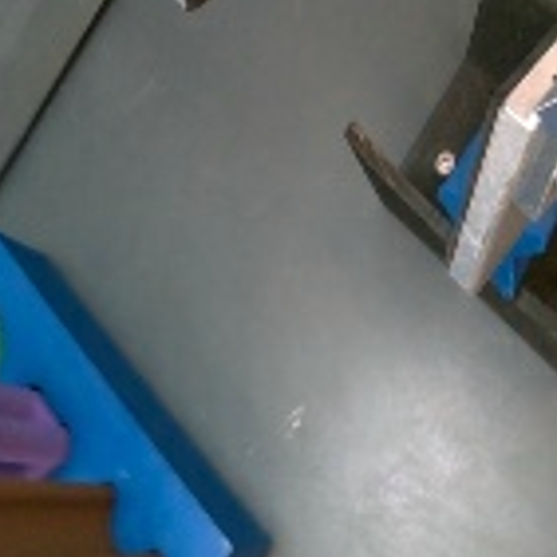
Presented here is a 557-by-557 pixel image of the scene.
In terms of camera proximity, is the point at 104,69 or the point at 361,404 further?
the point at 104,69

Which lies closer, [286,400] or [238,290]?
[286,400]

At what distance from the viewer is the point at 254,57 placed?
0.401 meters

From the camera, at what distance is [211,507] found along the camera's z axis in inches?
12.27

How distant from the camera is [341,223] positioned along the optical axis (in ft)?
1.167

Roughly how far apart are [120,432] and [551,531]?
0.213 meters

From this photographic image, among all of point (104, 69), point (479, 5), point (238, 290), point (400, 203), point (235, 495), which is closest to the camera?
point (400, 203)

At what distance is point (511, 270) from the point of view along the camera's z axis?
24.1 centimetres

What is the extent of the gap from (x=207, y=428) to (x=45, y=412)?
90mm

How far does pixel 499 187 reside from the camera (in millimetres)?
112

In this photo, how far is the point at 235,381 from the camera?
1.192 feet

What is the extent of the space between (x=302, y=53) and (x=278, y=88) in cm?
2.3

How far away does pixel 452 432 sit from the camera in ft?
1.023

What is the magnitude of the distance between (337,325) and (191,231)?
0.109 metres

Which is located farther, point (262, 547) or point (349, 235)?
point (349, 235)

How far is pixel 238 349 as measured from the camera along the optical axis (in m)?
0.366

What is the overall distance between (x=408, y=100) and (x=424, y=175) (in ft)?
0.133

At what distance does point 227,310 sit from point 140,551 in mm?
113

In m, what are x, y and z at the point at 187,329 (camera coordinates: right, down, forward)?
(-0.055, 0.023, 0.382)

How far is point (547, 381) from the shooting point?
11.78 inches

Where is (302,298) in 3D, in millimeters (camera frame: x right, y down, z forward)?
(14, 8, 357)

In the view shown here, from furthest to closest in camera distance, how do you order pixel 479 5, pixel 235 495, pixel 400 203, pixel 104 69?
pixel 104 69 → pixel 235 495 → pixel 479 5 → pixel 400 203

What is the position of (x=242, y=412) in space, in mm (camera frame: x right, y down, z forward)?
(-20, 57, 358)
